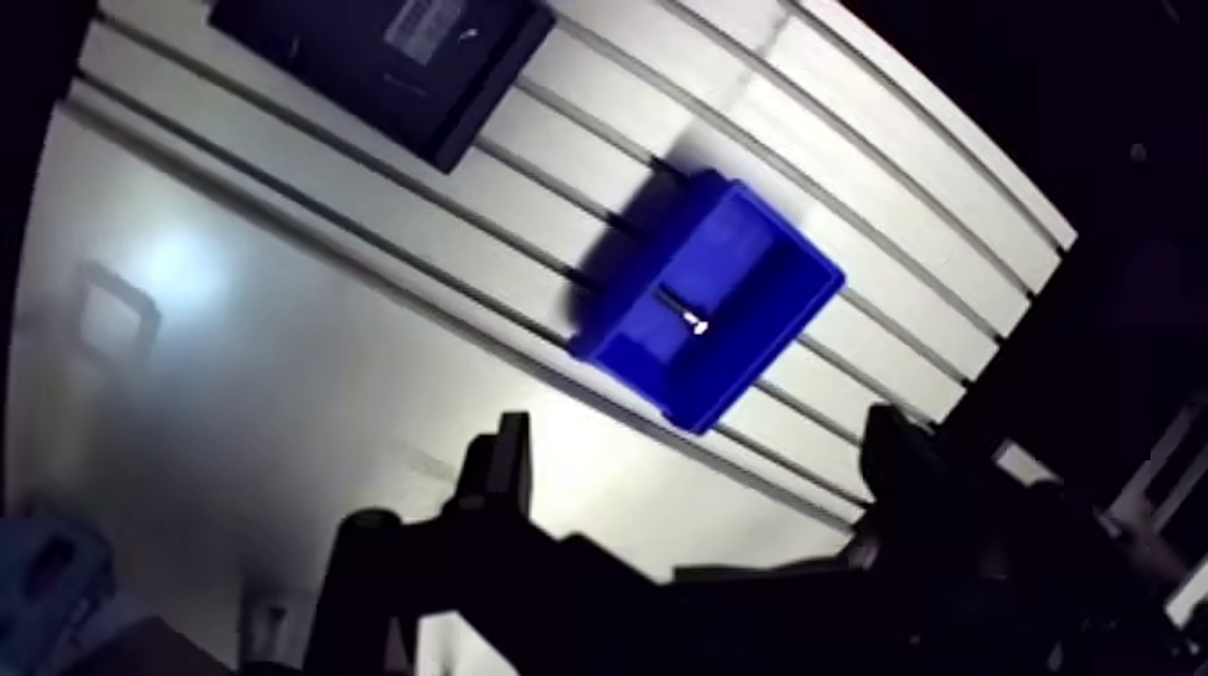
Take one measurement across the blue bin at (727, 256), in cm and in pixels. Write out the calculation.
Actual size: about 11.4 cm
Opposite edges: (640, 254), (771, 360)
Size in pixels = sqrt((771 - 640)^2 + (360 - 254)^2) = 169 px
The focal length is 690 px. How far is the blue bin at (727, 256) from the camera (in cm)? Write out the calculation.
Distance = focal length * actual size / size in pixels = 690 * 11.4 / 169 = 46.5 cm
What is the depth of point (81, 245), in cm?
46.7
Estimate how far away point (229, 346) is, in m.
0.508
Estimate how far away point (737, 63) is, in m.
0.435
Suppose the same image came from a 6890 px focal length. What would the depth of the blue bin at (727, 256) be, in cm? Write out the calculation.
Distance = focal length * actual size / size in pixels = 6890 * 11.4 / 169 = 464.8 cm
